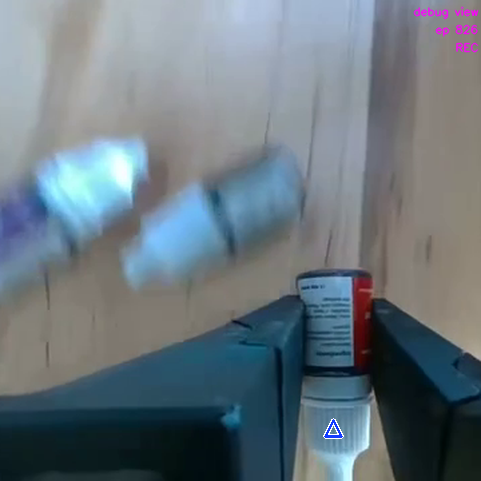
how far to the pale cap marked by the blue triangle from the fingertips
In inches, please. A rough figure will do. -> Estimated at 1 in.
